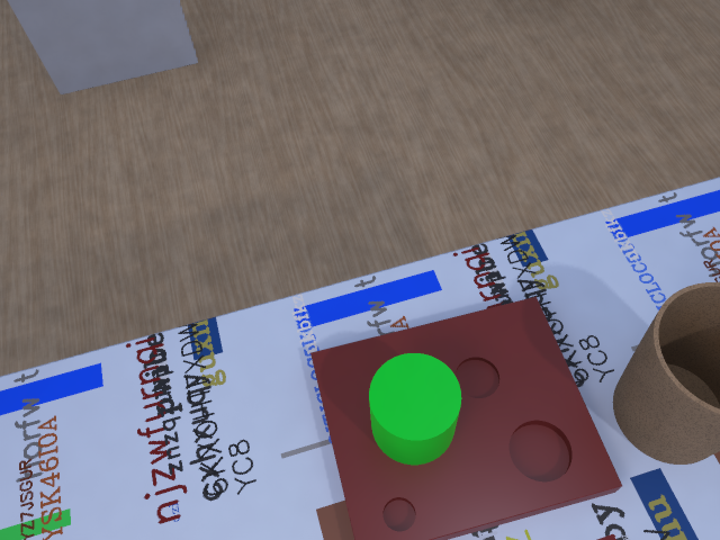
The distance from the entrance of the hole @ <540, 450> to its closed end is 0.8 cm.
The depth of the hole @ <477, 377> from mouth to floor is 0.5 cm.
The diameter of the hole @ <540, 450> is 3.8 cm.
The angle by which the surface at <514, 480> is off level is 0°.
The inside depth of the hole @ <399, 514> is 0.7 cm.
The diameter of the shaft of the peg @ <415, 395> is 5.3 cm.
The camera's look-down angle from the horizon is 58°.
